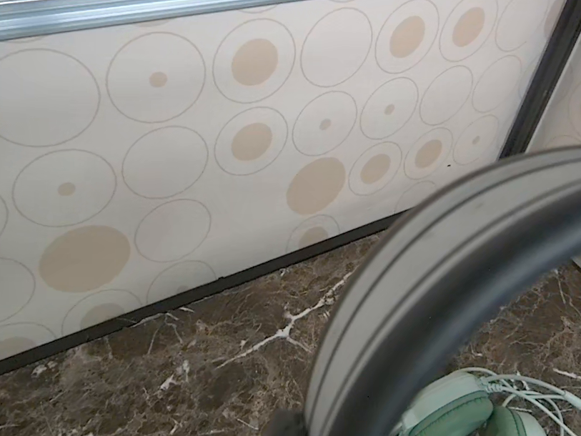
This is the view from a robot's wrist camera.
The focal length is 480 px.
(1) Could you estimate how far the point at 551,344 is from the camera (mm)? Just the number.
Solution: 700
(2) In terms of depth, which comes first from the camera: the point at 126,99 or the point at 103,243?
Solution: point at 126,99
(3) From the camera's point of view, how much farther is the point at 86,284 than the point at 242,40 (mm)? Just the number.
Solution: 136
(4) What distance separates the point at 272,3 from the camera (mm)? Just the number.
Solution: 466
